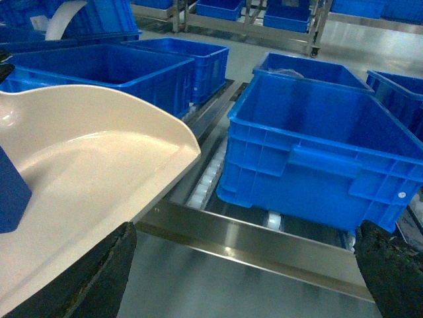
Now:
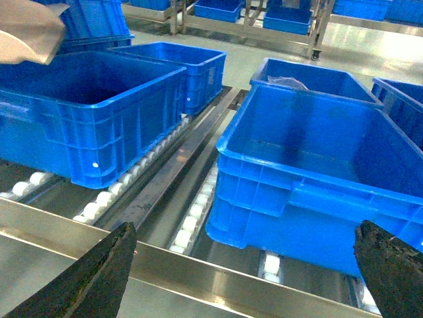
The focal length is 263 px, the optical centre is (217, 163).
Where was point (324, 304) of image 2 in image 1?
[318, 247]
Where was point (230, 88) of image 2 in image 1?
[233, 81]
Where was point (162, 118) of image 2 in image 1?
[173, 104]
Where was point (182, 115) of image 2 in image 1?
[190, 104]
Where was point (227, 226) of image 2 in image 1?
[236, 188]
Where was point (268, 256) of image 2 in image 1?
[270, 215]
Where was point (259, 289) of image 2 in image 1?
[264, 238]
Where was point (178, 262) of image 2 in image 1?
[194, 217]
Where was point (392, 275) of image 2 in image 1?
on the gripper
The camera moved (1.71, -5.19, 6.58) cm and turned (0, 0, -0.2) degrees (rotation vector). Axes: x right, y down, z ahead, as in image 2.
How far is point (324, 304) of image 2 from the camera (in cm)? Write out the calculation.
Same point in image 1: (318, 247)
Lens distortion: small
Corrected for the turn = (318, 247) rotated by (0, 0, 0.2) degrees = (318, 247)
Parallax in y = 247 − 304 = -57 px
Pixels from centre = 247 − 163 = 84 px
Depth = (focal length × move down − pixels from centre × move ahead) / parallax = (263 × (-5.19) − 84 × 6.58) / (-57) = (-1364.97 − 552.72) / (-57) = -1917.69 / (-57) = 33.6 cm
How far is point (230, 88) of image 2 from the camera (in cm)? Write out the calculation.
Same point in image 1: (233, 81)
Lens distortion: small
Corrected for the turn = (233, 81) rotated by (0, 0, 0.2) degrees = (233, 81)
Parallax in y = 81 − 88 = -7 px, too small to triangulate
Depth by eye ≈ 114.9 cm
